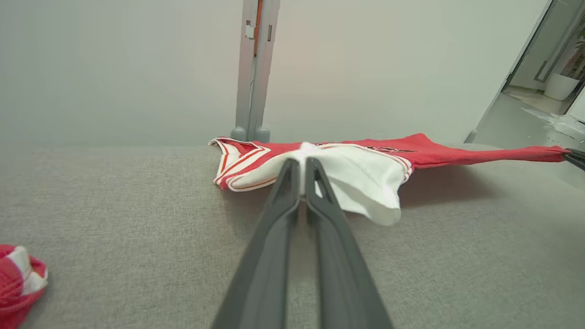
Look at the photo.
* **the grey post at (263, 62) camera distance:** 593 mm
* **more distant of the spot at pixel (508, 206) / the spot at pixel (447, 43):** the spot at pixel (447, 43)
* **range delta the spot at pixel (316, 121) minus the spot at pixel (160, 2):** 293 mm
* **viewer distance to the spot at pixel (18, 29):** 406 mm
